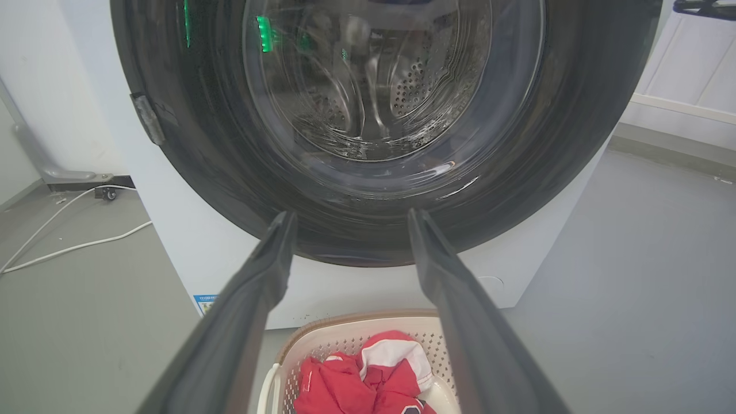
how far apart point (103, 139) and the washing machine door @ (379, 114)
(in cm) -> 96.1cm.
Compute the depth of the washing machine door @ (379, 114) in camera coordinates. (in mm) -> 362mm.
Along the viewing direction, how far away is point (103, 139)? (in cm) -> 84.1cm.
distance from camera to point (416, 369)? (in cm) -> 42.5cm.
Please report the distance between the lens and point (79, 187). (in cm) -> 89.7cm.
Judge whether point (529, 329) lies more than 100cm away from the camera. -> No.
